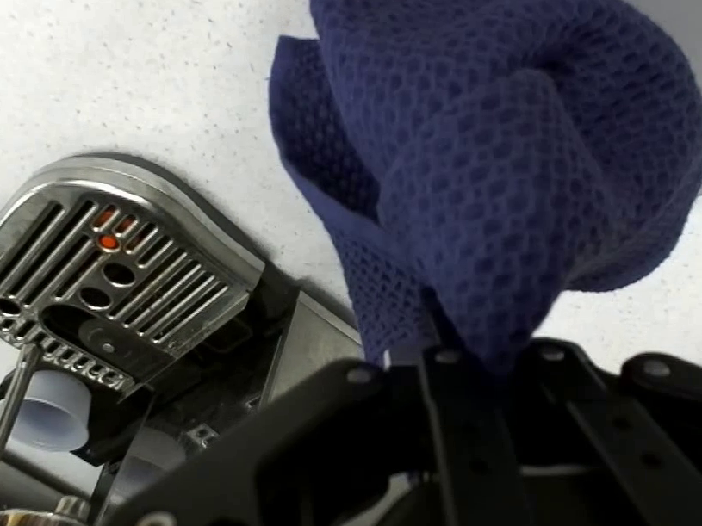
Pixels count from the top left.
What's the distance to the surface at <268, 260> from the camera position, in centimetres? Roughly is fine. 41 cm.
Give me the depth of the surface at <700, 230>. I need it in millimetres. 360 mm.
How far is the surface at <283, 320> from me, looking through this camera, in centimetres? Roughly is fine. 42 cm.
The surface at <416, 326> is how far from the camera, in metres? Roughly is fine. 0.16 m.
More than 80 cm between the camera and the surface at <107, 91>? No.
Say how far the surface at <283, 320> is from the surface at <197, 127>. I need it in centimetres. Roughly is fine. 14 cm.
